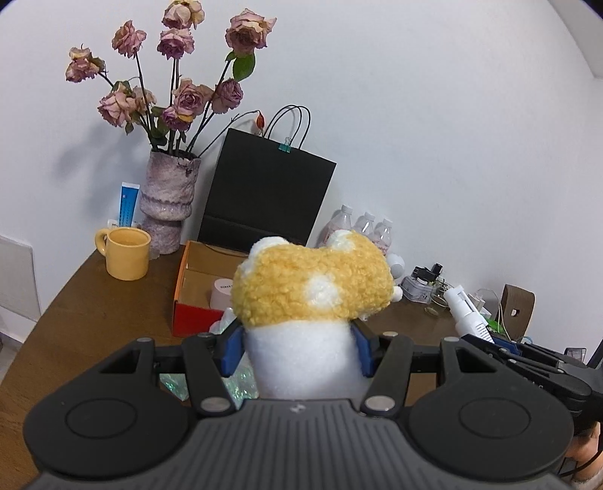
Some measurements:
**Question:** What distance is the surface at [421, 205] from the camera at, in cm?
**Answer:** 84.6cm

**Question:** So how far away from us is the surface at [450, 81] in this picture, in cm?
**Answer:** 68.7cm

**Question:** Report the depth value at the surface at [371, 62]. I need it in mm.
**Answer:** 631mm

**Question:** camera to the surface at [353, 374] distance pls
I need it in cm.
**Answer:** 10.9cm

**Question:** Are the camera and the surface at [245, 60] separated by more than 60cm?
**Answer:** no

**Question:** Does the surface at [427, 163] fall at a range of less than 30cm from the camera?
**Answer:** no

